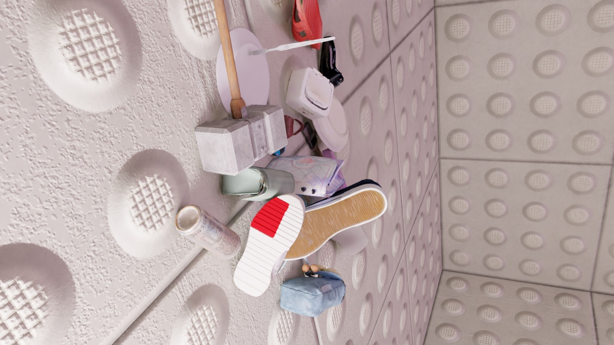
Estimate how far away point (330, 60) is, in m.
1.162
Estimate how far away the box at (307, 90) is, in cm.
105.0
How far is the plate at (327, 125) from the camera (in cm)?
118.0
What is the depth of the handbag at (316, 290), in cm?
110.9
